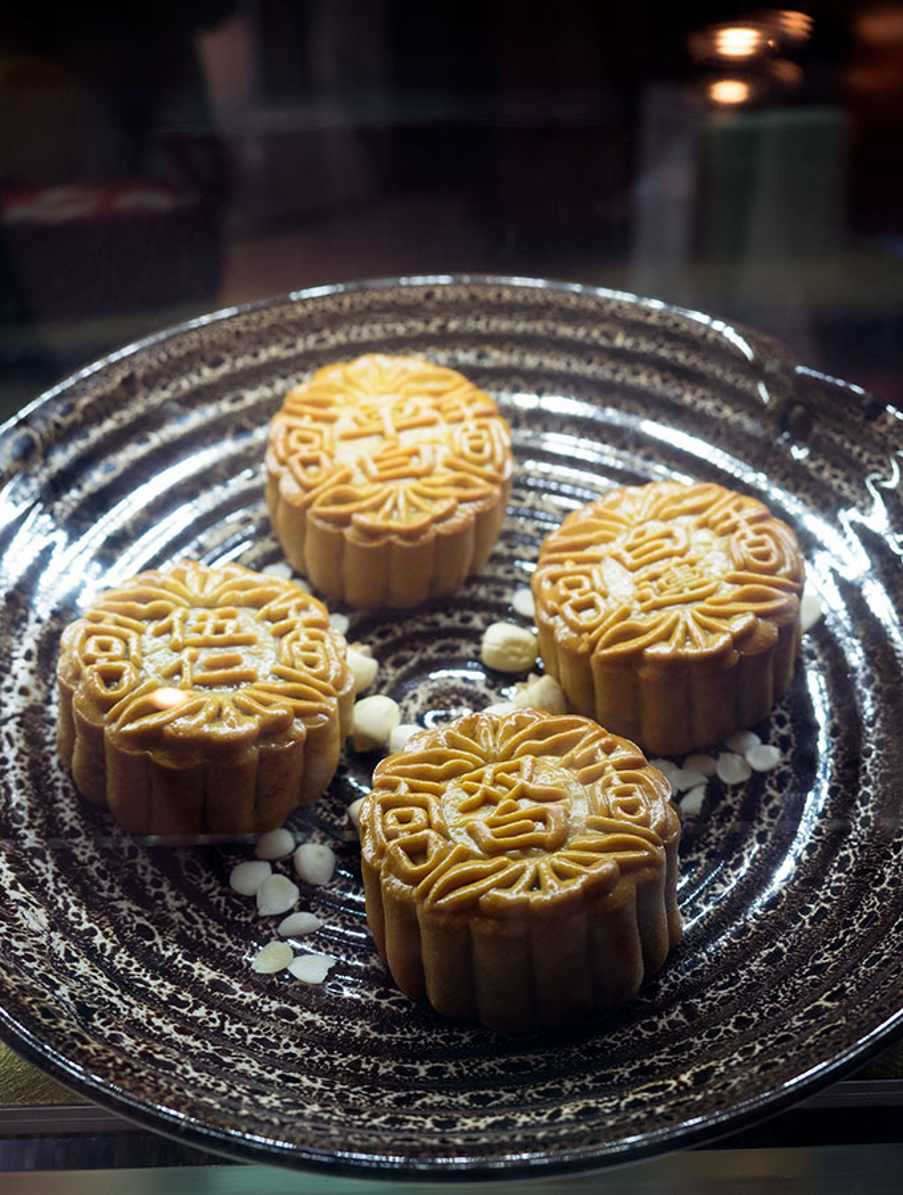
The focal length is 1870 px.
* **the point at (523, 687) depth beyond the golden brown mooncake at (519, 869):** 3.4 in
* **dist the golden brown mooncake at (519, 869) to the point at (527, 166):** 9.2 in
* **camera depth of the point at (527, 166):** 21.8 in
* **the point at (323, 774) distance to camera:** 18.8 in
